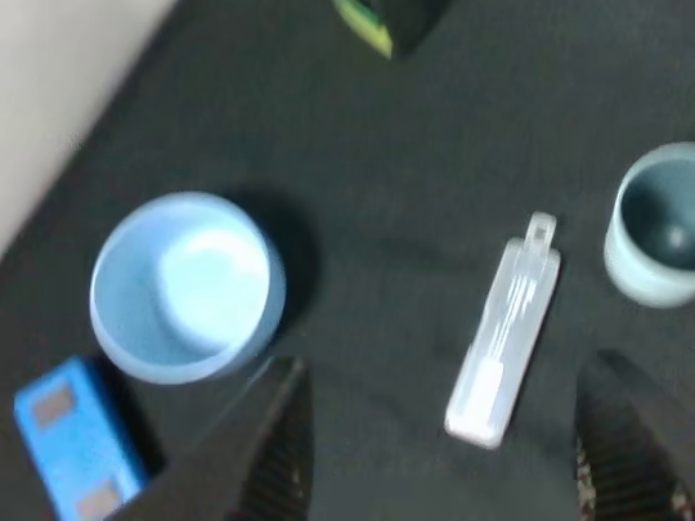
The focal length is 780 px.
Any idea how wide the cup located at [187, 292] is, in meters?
0.115
